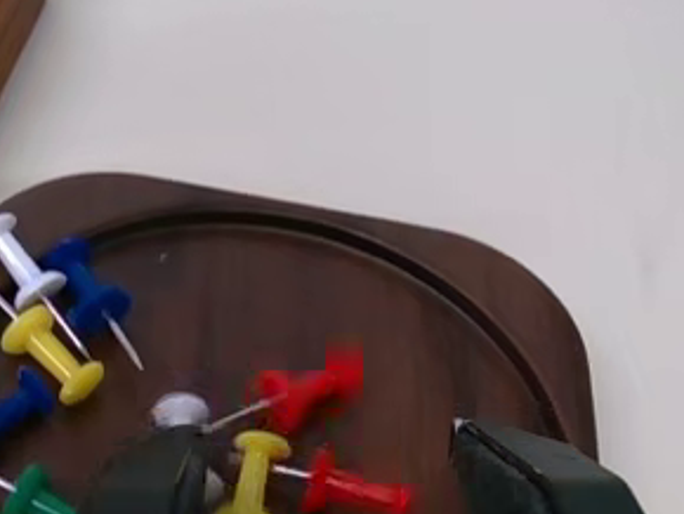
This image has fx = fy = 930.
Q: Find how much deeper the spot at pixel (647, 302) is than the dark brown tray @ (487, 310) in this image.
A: About 25mm.
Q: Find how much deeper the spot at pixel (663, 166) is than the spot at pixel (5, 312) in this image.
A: About 73mm.
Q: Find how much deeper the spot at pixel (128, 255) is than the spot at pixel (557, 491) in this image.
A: About 62mm.
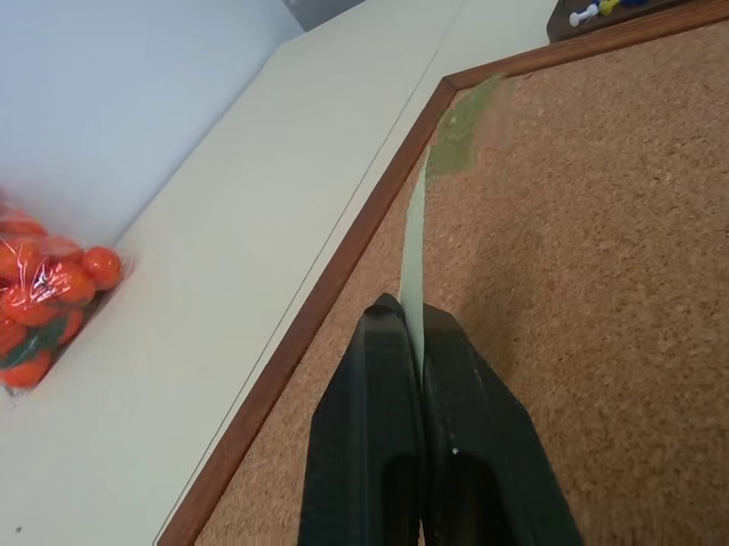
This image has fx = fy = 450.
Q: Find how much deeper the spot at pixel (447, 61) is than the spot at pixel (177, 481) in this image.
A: About 123mm.
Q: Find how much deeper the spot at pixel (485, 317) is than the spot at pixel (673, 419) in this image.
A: About 49mm.
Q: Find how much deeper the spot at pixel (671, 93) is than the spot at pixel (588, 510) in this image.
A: About 65mm.
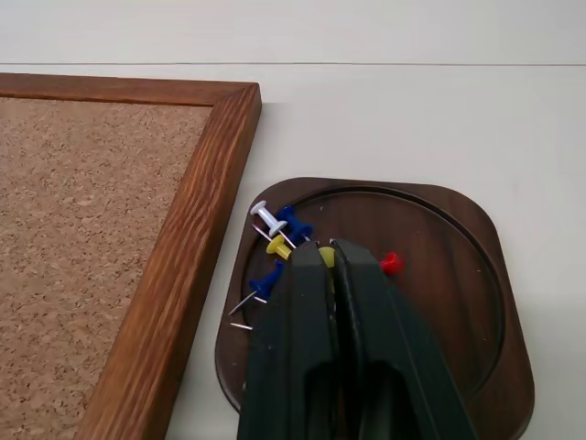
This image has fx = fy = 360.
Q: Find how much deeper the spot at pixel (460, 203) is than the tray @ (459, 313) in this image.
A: About 25mm.
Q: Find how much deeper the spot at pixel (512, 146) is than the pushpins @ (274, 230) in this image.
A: About 44mm.
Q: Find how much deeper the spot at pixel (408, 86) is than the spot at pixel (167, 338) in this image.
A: About 94mm.
